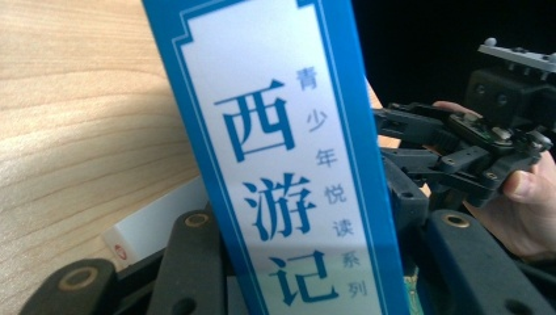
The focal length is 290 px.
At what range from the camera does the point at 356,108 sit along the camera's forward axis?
5.1 cm

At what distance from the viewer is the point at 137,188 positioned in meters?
0.127

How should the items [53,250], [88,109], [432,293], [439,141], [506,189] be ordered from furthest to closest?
[439,141] → [506,189] → [88,109] → [53,250] → [432,293]

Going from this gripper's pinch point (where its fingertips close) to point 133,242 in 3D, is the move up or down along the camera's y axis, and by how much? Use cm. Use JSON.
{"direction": "down", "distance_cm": 2.3}

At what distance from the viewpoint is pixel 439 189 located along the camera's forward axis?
17.3cm

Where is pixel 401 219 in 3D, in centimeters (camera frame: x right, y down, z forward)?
(3.3, 1.7, 7.6)

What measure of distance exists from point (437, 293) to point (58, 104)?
0.488 feet

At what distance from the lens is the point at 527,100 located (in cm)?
18.4

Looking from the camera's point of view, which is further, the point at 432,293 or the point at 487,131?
the point at 487,131

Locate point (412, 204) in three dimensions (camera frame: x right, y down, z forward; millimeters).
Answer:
(35, 12, 75)

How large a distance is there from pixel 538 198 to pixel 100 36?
11.48 inches

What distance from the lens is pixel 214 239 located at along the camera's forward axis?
67 millimetres

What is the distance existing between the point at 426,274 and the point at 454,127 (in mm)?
184

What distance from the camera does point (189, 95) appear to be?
5.2 centimetres

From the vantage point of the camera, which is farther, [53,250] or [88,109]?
[88,109]

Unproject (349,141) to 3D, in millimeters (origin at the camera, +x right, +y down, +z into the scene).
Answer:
(13, -3, 52)

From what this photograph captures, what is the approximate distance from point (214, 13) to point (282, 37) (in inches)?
0.48

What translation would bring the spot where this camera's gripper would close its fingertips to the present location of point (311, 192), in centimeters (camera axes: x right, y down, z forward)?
(-0.3, -0.1, -5.8)

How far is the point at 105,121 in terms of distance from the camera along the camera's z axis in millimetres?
129

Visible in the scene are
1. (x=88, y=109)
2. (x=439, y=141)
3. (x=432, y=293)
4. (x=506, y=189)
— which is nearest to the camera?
(x=432, y=293)

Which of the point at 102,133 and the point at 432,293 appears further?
the point at 102,133

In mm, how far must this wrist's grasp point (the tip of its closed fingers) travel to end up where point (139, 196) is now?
74

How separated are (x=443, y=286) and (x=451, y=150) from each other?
0.181 meters

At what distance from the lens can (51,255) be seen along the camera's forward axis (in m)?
0.097

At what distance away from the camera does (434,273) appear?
67mm

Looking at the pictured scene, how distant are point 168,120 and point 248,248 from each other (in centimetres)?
11.4

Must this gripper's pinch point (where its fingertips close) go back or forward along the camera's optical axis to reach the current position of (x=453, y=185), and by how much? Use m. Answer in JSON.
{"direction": "forward", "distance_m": 0.055}
